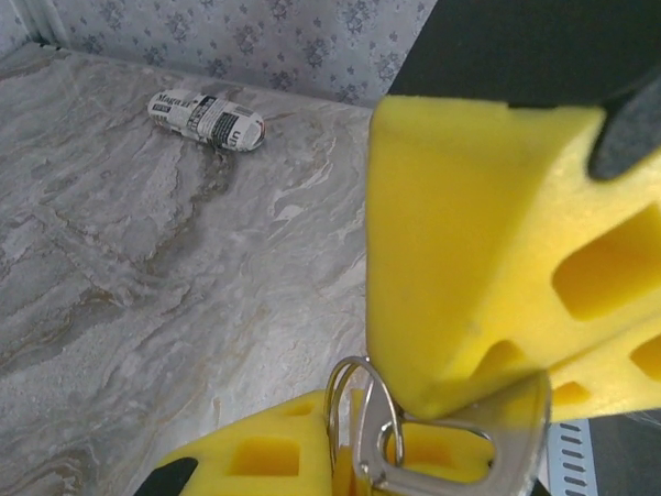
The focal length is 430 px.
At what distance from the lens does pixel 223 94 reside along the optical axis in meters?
0.650

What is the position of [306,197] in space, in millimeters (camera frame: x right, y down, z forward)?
(-30, -62, 531)

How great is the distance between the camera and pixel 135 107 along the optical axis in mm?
617

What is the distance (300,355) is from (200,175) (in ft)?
0.888

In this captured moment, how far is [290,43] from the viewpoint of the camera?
26.75 inches

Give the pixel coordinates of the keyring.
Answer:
(357,410)

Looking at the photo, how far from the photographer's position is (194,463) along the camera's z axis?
0.062 metres

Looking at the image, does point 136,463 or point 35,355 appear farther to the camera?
point 35,355

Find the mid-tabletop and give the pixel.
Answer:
(144, 264)

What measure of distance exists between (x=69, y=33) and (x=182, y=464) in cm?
92.0

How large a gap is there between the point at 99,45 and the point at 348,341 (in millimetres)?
709

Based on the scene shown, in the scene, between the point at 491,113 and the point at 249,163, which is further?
the point at 249,163

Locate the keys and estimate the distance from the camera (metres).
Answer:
(473, 455), 0.063 metres

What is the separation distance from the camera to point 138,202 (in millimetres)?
508

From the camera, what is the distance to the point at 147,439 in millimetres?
353

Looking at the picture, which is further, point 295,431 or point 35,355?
point 35,355

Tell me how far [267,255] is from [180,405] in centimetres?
17.5

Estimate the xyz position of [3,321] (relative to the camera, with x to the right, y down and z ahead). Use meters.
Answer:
(-0.309, 0.070, 0.407)

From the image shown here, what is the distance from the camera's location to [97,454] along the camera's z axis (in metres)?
0.344

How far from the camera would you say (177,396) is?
376mm
